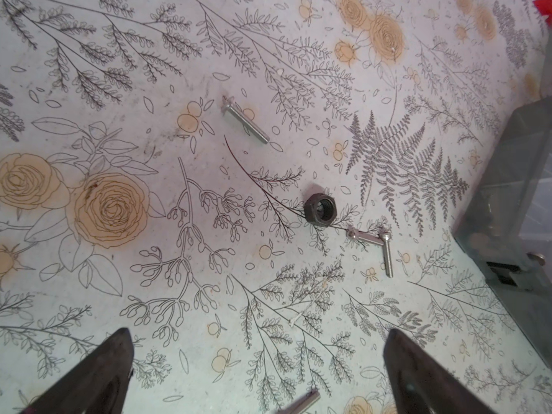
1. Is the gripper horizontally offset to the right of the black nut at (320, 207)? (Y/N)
N.
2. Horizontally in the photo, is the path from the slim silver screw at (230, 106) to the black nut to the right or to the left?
right
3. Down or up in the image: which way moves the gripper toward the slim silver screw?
up
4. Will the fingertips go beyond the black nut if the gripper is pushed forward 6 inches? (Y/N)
Y.
